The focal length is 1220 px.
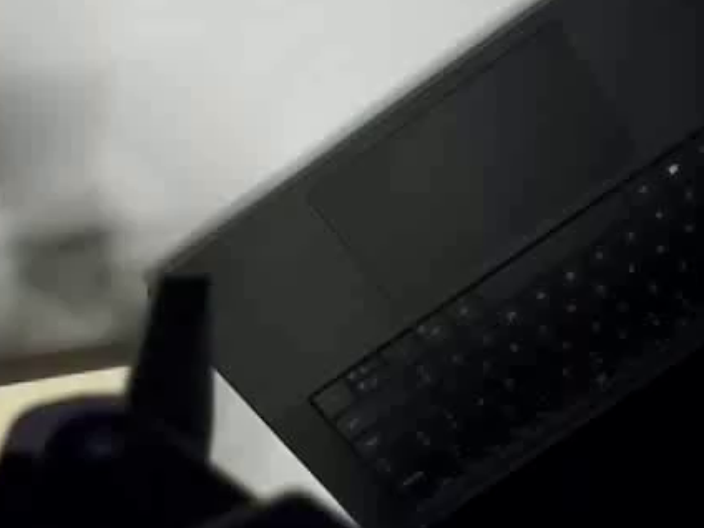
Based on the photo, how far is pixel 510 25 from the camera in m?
0.599

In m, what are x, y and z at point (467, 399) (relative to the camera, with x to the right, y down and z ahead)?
(0.064, 0.075, 0.694)

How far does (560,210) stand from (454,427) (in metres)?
0.142

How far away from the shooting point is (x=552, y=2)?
59.7 centimetres

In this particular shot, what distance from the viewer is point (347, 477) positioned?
704 mm

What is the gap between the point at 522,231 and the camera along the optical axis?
0.653 meters

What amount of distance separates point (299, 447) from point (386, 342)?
0.080 meters

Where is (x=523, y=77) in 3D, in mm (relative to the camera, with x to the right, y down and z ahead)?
(86, -95, 612)

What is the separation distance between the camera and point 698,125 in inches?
25.39

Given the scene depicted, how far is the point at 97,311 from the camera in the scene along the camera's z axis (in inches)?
24.86

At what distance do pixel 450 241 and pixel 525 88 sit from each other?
9.0 cm

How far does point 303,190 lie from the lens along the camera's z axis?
0.617 meters

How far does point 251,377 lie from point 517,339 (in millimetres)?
148

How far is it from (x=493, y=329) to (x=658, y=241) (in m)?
0.102

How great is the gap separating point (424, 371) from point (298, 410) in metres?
0.073

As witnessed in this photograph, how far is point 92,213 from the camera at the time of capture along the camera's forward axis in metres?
0.606

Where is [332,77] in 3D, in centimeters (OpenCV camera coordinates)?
(-1.0, -9.2, 59.5)

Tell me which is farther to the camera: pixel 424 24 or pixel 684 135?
pixel 684 135

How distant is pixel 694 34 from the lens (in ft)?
2.036
